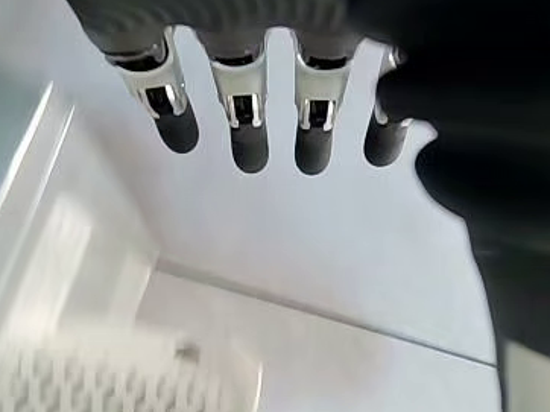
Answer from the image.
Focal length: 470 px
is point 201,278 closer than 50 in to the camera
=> Yes
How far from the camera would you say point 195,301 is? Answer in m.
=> Roughly 0.737 m from the viewpoint.
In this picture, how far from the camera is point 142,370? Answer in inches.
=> The camera is 11.3 in from point 142,370.
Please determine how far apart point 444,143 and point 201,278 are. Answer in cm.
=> I get 69.7 cm.
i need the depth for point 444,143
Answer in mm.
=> Depth: 70 mm.
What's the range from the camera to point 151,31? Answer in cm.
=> It's about 10.6 cm away.
